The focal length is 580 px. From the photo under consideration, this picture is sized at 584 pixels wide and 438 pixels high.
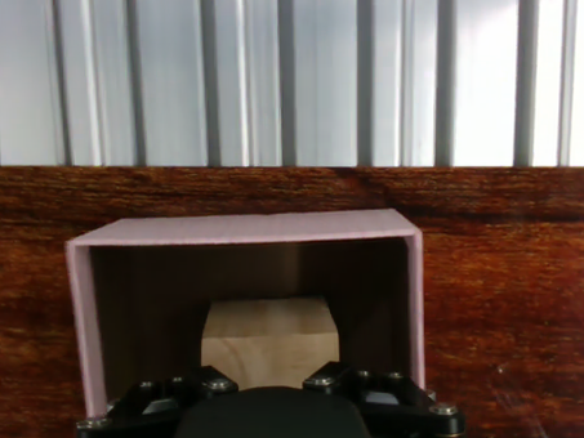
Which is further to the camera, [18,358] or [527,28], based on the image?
[18,358]

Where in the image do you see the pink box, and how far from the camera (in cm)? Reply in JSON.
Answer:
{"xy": [88, 333], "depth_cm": 25.2}

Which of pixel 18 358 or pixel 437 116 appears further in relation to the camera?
pixel 18 358

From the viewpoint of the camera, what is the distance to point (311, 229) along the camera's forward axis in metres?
0.255

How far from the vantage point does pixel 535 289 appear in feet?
1.037

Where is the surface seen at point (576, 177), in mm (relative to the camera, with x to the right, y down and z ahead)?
(147, -22, 307)

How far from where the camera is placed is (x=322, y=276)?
0.314 meters

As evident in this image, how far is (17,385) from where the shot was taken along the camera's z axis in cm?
32.9

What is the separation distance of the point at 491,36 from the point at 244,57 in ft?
0.412

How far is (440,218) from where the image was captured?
0.311 m

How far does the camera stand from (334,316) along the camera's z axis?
317 millimetres

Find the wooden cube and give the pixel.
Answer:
[268, 342]

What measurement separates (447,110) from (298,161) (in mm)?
81

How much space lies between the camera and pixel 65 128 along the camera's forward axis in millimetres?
309

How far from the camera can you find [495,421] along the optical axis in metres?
0.327

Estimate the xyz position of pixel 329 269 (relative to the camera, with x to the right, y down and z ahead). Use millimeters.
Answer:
(20, 27, 313)

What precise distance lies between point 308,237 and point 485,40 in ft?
0.475

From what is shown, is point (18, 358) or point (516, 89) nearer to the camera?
point (516, 89)

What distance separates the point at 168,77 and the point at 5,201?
0.367 feet
